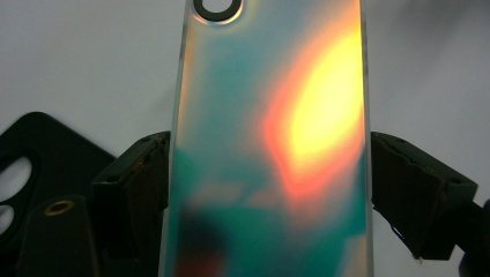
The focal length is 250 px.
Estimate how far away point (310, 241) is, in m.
0.08
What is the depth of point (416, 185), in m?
0.07
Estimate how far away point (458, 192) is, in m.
0.06
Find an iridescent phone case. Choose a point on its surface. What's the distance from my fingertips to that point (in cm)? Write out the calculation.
Where the fingertips would meet: pixel (266, 155), depth ≈ 11.4 cm
Iridescent phone case: pixel (269, 212), depth ≈ 8.4 cm
Ahead = object depth - fingertip depth = 8.4 - 11.4 = -3.0 cm
Right of the fingertips ≈ -0.1 cm
Down from the fingertips ≈ 1.7 cm
Distance = √(ahead² + right² + down²) = √((-3.0)² + (-0.1)² + 1.7²) = 3.4 cm
